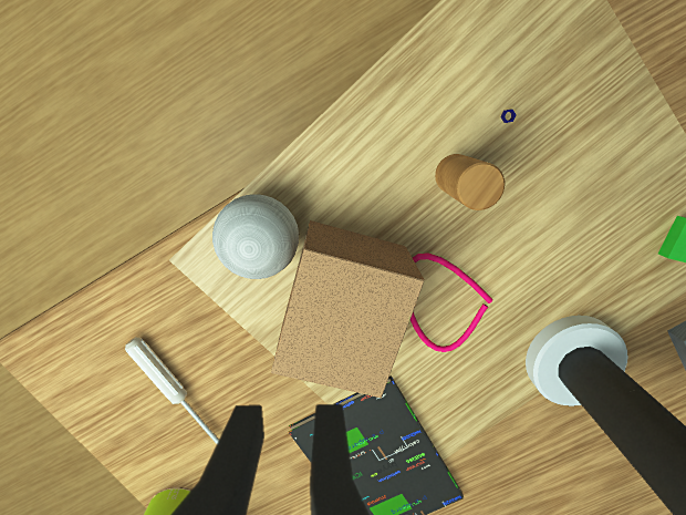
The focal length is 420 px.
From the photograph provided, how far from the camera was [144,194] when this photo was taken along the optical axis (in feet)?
3.731

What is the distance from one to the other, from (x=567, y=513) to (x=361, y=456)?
0.257 meters

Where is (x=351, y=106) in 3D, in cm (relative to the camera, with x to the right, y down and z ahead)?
(0.7, -12.0, 33.9)

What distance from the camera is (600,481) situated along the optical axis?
1.542 feet

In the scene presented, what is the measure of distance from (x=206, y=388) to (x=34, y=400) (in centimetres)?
127.0

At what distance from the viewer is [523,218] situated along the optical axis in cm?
37.2

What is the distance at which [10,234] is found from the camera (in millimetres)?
1162

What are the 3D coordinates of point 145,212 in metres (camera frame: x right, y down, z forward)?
(-0.534, -0.123, 1.152)

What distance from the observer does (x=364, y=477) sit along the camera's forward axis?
1.466 ft

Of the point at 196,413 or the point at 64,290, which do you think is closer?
the point at 196,413

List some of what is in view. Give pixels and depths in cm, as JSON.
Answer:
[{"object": "nut", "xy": [503, 115], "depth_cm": 33.9}, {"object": "ball", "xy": [256, 236], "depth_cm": 30.4}, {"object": "book", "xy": [390, 457], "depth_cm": 43.9}, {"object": "cylinder", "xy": [470, 181], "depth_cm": 29.1}, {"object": "box", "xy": [346, 310], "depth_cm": 30.3}, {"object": "screwdriver", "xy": [163, 378], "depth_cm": 39.5}]

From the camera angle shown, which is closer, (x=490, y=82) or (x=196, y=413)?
(x=490, y=82)

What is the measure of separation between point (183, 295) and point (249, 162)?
0.791 metres

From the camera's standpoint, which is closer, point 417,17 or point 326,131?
point 326,131

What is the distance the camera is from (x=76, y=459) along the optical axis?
140.5 centimetres

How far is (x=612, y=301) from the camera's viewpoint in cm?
40.0

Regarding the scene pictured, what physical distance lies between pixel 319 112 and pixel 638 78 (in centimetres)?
83.3

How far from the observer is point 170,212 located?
1154 millimetres
